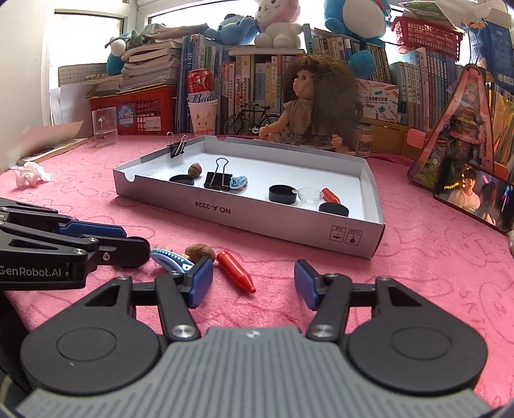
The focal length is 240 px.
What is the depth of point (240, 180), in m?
0.293
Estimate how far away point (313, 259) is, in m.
0.189
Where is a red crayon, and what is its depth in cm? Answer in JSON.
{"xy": [229, 264], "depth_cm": 16.8}
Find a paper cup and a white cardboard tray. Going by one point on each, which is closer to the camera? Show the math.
Paper cup: at (202, 112), depth ≈ 55.7 cm
White cardboard tray: at (141, 179), depth ≈ 23.9 cm
Comparison: 23.9 < 55.7
Closer to the camera: white cardboard tray
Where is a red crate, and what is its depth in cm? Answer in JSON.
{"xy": [147, 112], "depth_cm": 64.0}
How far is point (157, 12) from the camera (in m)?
0.703
